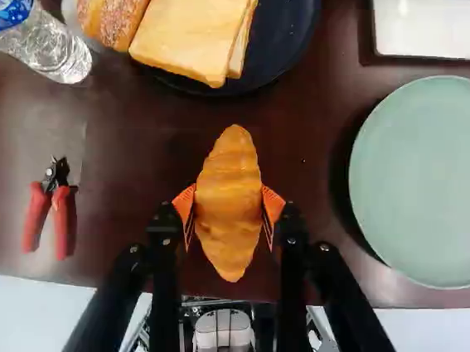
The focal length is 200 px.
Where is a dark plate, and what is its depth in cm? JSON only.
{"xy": [290, 29], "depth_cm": 24.6}
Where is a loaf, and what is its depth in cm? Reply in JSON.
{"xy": [117, 0], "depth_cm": 18.9}
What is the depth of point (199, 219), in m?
0.164
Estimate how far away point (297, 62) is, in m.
0.249
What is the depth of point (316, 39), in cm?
25.0
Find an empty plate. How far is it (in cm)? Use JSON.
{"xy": [426, 177], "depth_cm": 23.4}
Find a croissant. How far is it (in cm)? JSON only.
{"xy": [230, 194], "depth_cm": 15.5}
